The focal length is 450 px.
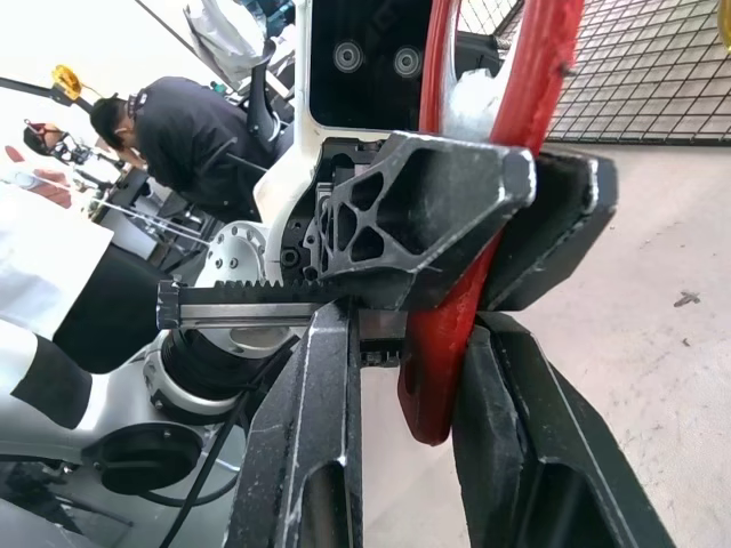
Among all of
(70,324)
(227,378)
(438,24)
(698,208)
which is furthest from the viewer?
(70,324)

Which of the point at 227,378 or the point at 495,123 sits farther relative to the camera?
the point at 227,378

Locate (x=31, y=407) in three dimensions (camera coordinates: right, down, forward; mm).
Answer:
(-169, 70, 224)

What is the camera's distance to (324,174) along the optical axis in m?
0.134

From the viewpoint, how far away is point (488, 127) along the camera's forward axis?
0.205 feet

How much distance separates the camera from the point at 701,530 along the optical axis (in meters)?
0.138

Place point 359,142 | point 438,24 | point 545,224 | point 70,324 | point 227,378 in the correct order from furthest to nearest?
point 70,324
point 227,378
point 359,142
point 438,24
point 545,224

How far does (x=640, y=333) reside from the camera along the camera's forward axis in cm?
18.4

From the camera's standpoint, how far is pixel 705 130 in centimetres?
21.1

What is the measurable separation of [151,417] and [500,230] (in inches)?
10.07

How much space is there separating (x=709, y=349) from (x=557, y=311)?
2.50 inches

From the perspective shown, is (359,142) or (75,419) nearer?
(359,142)

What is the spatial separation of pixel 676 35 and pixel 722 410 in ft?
0.701

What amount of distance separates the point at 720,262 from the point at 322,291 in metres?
0.166

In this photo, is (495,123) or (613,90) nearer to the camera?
(495,123)

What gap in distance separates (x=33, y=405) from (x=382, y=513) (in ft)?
0.608

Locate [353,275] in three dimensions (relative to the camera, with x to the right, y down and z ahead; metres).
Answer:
(-0.002, 0.001, 0.086)

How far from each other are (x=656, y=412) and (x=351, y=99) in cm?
15.7

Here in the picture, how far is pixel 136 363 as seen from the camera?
27.2cm

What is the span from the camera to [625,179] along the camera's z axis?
22.9 cm

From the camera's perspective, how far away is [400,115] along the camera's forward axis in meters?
0.140

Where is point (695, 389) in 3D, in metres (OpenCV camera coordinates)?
(0.120, 0.043, 0.160)

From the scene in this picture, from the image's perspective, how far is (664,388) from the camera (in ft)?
0.547
